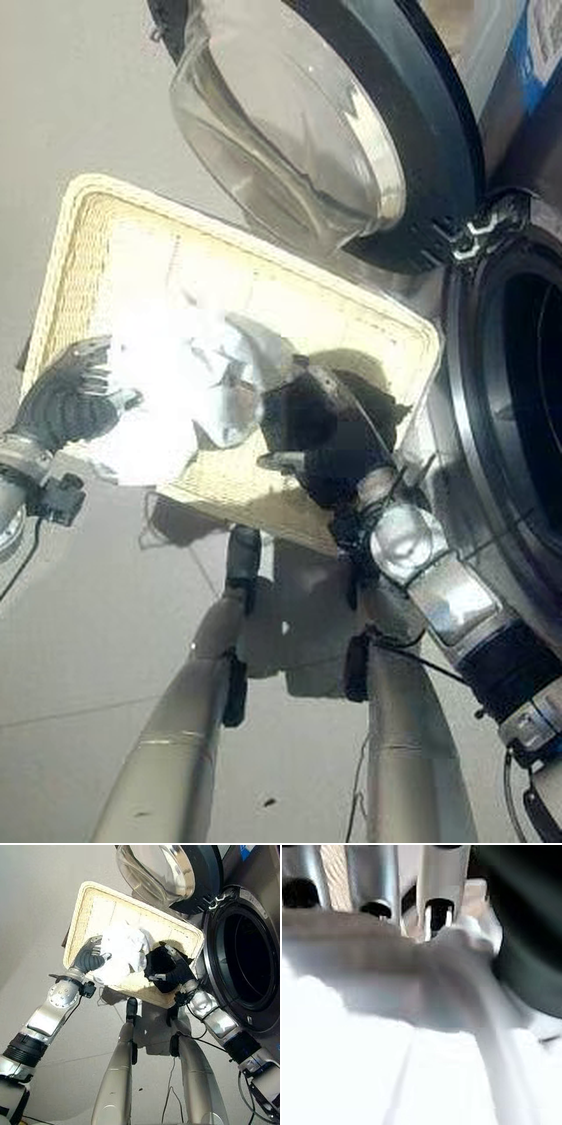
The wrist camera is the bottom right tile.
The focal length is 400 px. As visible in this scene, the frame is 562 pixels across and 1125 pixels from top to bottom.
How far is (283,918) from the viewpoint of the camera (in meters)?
0.098

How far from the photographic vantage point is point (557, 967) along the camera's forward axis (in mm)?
85

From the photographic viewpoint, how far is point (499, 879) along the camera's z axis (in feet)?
0.267

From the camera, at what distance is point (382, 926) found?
10.7 centimetres
